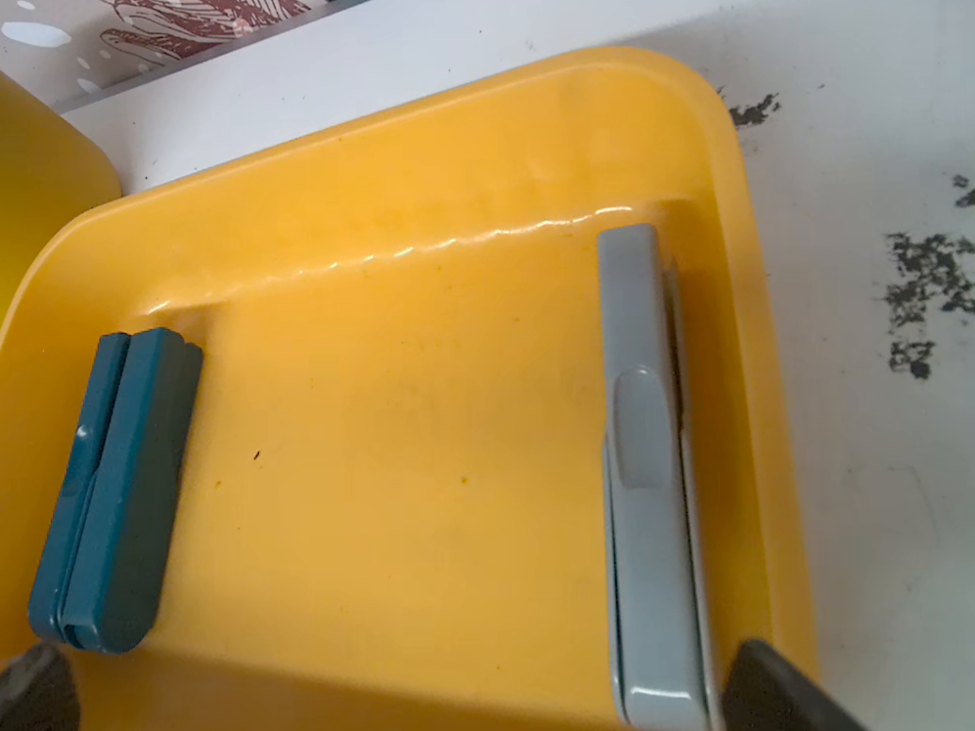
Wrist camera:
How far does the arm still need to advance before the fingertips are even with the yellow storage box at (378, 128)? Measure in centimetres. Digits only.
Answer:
20.5
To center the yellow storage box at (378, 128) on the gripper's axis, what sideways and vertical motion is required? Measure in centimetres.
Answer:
left 1.0, up 2.7
